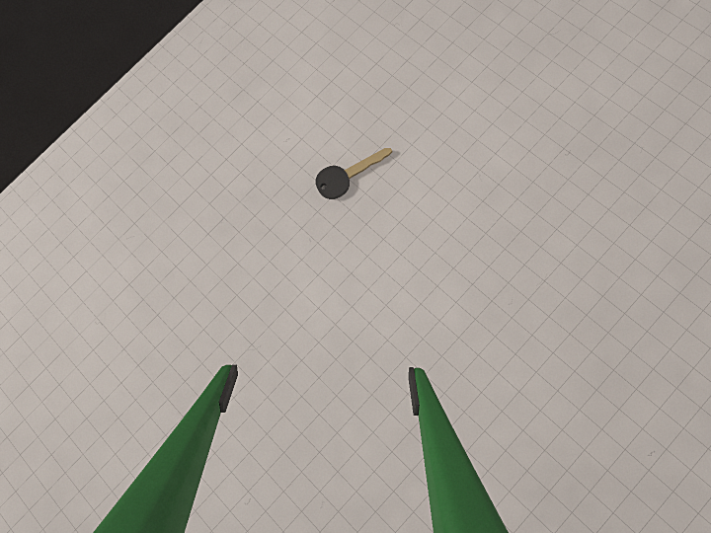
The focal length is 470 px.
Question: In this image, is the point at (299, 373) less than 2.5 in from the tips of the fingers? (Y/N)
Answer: N

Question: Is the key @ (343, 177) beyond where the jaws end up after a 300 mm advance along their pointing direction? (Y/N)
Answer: N

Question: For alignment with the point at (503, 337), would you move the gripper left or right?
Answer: Pretty sure it's right.

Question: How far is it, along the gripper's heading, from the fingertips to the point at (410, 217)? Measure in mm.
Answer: The point at (410, 217) is 149 mm ahead.

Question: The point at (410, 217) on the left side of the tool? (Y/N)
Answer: N

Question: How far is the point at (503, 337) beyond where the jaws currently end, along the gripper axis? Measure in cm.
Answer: Around 10 cm to go.

